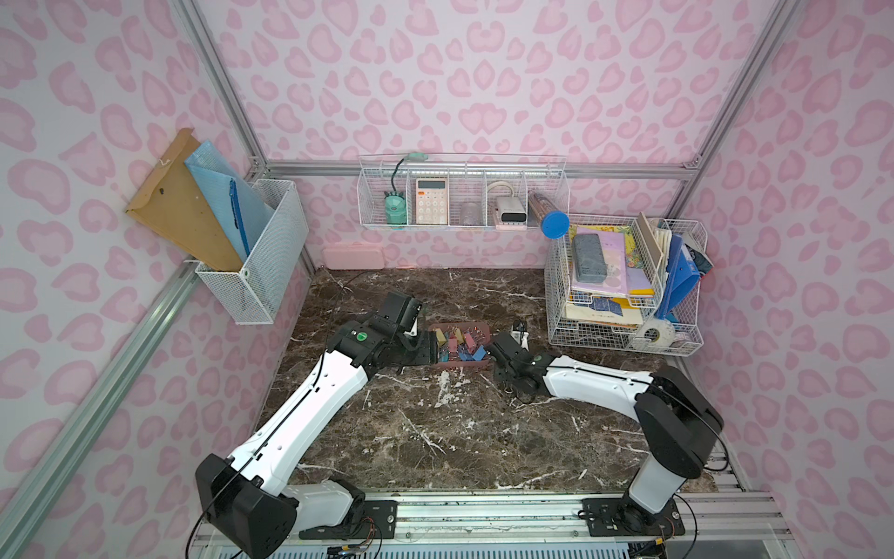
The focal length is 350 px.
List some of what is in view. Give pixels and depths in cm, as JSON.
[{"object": "clear glass jar", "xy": [470, 214], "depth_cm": 97.0}, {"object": "tube with blue cap", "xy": [554, 224], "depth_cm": 84.5}, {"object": "pink box lid", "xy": [335, 257], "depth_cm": 120.5}, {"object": "blue pen", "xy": [234, 197], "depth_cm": 66.2}, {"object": "white wire desk organizer", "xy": [619, 282], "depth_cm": 88.4}, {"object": "cream book lower tray", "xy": [606, 311], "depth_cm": 88.9}]
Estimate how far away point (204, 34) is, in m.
0.722
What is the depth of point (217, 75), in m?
0.774
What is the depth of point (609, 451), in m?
0.838
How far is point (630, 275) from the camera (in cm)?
91.4
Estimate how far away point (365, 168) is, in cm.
94.0
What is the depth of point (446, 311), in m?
1.116
